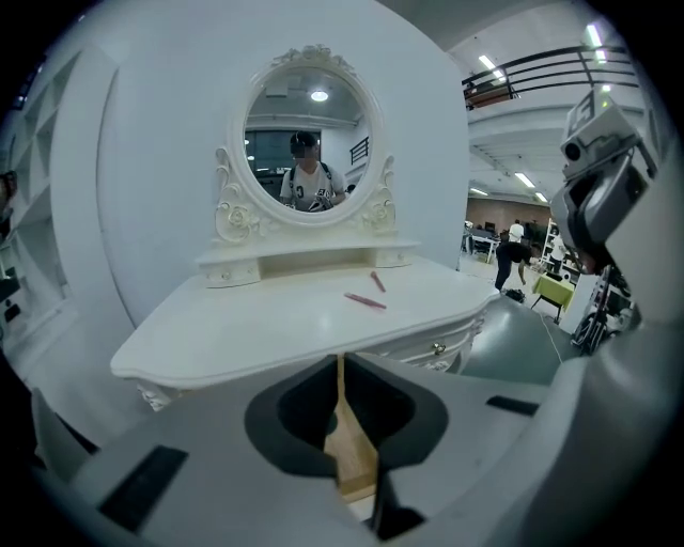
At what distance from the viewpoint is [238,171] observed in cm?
40.1

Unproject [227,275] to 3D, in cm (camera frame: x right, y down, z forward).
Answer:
(-31.1, 0.0, 39.5)

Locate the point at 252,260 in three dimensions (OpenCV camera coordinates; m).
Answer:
(-0.243, -0.042, 0.420)

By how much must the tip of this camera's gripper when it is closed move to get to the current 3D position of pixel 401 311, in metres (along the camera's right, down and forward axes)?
(0.121, 0.022, 0.210)

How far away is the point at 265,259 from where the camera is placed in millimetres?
515

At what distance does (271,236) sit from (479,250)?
21.172 ft

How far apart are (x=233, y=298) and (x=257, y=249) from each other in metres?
0.164

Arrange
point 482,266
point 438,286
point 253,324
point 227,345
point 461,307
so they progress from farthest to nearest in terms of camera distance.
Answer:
point 482,266
point 438,286
point 461,307
point 253,324
point 227,345

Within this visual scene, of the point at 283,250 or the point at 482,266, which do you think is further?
the point at 482,266

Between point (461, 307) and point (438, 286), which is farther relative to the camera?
point (438, 286)

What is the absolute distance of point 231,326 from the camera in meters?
0.270

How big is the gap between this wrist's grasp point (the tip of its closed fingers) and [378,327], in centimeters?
18.3

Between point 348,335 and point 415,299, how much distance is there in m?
0.197

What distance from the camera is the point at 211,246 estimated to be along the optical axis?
46.2 centimetres

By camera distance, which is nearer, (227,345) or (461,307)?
(227,345)

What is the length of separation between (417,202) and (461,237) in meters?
0.472

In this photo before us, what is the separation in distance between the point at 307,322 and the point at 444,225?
0.873 metres

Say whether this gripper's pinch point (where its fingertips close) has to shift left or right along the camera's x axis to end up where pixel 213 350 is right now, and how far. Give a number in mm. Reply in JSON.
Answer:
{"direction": "left", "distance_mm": 215}

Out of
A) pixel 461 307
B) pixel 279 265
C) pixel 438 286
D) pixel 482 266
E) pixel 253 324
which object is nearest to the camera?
pixel 253 324

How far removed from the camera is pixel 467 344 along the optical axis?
447mm

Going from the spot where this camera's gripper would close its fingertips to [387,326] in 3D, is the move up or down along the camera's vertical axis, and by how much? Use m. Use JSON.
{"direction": "down", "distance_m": 0.040}

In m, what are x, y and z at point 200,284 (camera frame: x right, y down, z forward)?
(-0.450, 0.031, 0.428)

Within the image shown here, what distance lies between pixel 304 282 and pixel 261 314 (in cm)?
16.7

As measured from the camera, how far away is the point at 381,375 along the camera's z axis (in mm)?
74

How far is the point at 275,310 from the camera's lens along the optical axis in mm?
325

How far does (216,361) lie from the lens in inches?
7.61

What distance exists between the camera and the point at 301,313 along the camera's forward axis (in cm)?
31.8
